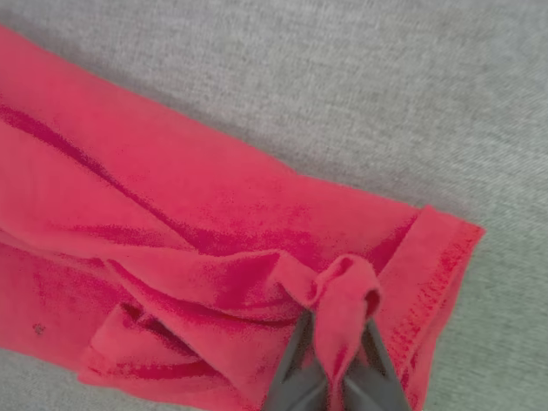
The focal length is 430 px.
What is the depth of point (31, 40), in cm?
16.3
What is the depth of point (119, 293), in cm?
14.7
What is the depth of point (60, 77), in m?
0.142
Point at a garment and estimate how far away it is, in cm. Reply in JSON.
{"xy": [9, 204], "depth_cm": 13.4}
